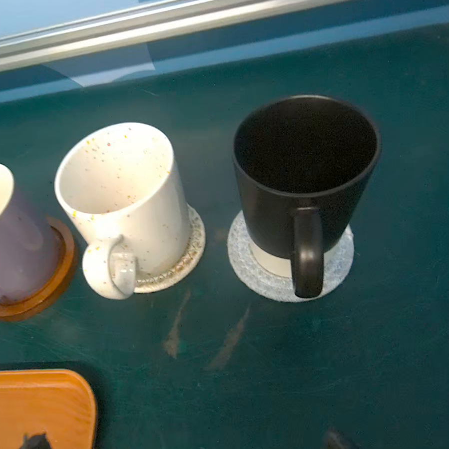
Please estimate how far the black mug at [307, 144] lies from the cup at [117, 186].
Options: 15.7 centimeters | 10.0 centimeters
15.7 centimeters
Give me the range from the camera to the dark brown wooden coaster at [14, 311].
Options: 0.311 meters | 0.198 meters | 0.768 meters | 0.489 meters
0.311 meters
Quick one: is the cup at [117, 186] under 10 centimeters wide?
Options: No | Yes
Yes
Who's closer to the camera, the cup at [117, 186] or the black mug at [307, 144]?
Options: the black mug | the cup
the black mug
